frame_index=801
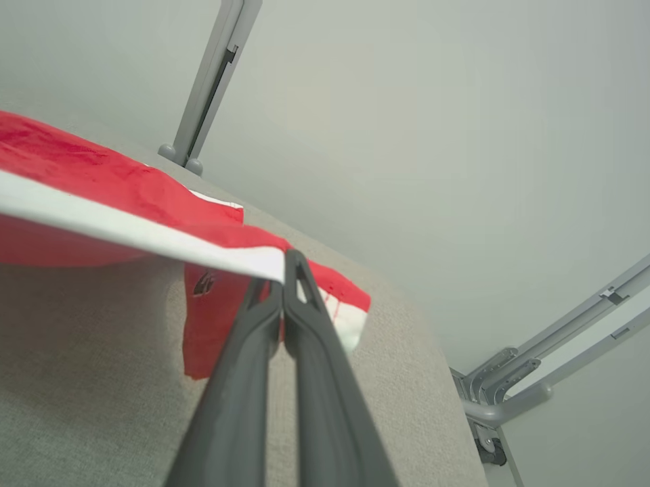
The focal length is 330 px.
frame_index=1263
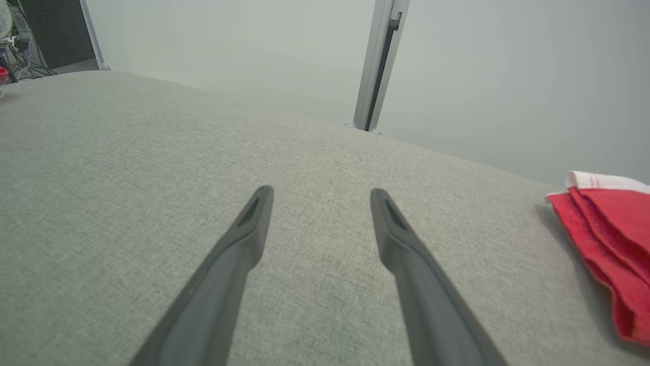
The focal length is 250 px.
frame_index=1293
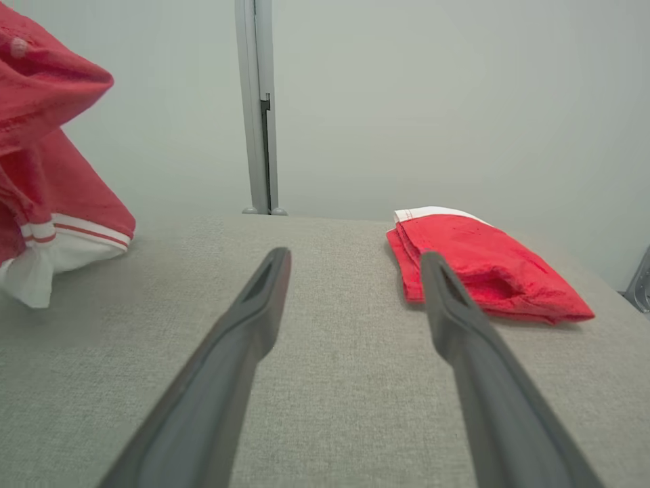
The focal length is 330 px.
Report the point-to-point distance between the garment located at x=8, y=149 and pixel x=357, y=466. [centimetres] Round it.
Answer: 27 centimetres
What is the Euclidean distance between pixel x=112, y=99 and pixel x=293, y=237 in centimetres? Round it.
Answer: 57 centimetres
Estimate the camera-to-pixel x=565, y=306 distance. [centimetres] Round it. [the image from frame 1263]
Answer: 15 centimetres
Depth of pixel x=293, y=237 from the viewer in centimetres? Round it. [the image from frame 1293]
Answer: 43 centimetres
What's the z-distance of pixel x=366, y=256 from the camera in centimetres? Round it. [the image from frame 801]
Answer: 86 centimetres
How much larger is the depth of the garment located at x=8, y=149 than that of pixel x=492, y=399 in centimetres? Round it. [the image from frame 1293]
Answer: 13 centimetres
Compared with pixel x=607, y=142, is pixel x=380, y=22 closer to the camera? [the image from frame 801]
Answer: Yes
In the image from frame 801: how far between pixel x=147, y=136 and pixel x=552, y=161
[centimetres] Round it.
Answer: 89 centimetres
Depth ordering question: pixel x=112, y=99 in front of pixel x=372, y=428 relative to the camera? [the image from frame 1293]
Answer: No
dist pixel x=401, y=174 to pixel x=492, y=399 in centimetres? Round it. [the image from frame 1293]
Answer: 73 centimetres
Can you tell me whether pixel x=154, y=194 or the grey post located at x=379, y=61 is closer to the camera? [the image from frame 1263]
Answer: Pixel x=154, y=194
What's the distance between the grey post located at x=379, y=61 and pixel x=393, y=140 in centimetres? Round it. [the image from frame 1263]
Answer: 33 centimetres
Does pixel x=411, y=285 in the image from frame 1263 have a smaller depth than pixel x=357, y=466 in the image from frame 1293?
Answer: Yes
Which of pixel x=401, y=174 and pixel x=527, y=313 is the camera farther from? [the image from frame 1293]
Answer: Pixel x=401, y=174
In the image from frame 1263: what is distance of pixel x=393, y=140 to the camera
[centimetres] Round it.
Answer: 33 centimetres
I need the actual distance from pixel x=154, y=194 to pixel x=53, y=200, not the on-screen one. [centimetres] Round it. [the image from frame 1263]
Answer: 7 centimetres
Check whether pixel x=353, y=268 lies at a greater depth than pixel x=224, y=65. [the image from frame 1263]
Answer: No
